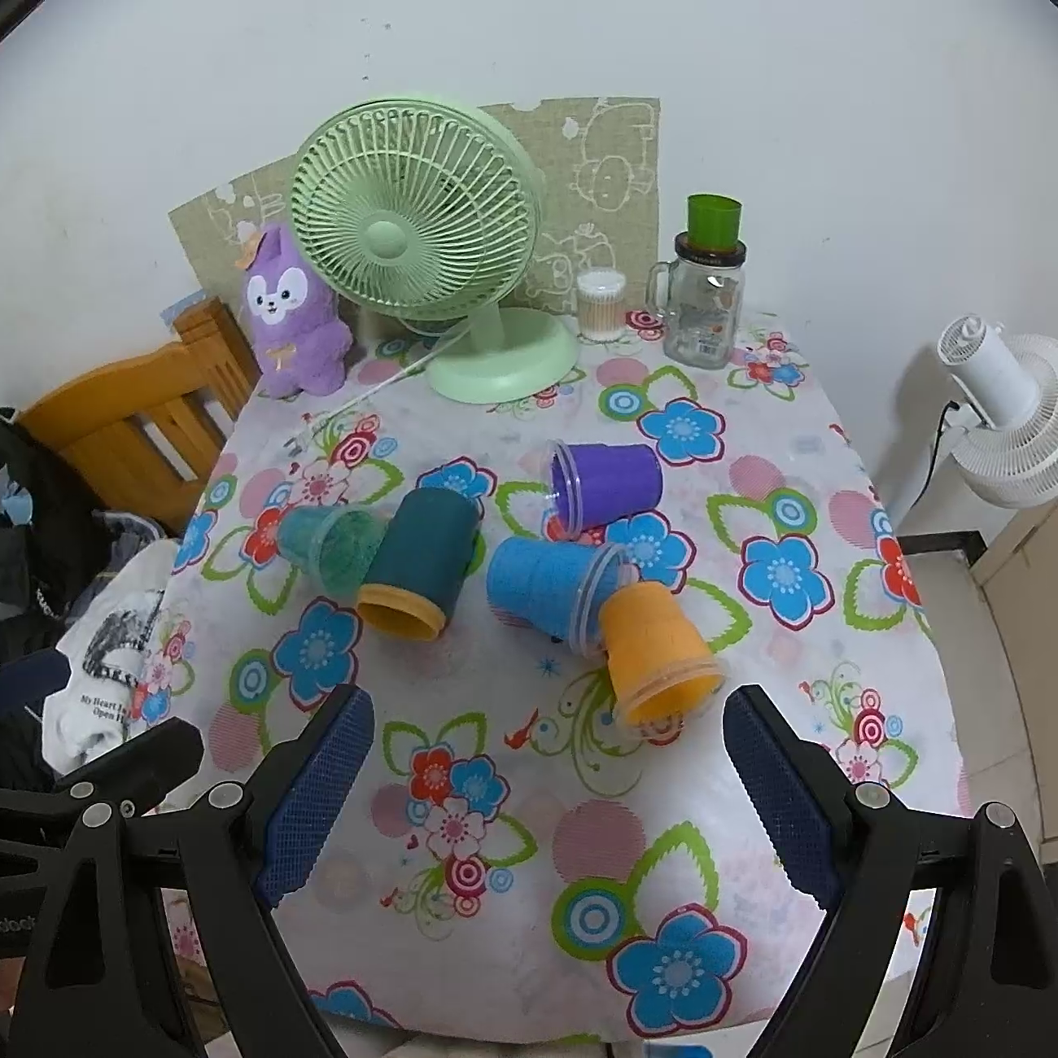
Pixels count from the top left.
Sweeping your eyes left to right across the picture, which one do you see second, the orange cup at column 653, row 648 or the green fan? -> the orange cup
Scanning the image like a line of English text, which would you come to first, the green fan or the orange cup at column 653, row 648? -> the green fan
